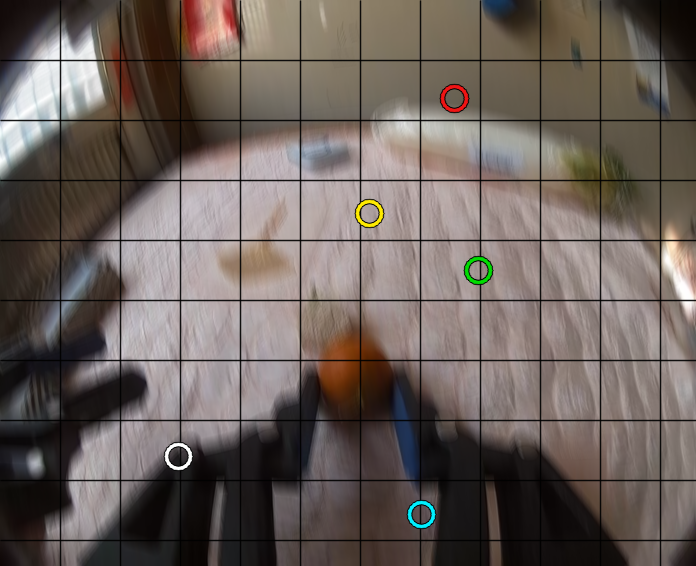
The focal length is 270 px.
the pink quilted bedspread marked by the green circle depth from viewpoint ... 165 mm
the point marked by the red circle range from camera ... 431 mm
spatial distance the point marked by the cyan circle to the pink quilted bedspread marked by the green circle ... 150 mm
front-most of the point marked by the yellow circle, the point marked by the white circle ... the point marked by the white circle
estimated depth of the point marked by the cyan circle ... 86 mm
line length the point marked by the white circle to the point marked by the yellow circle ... 219 mm
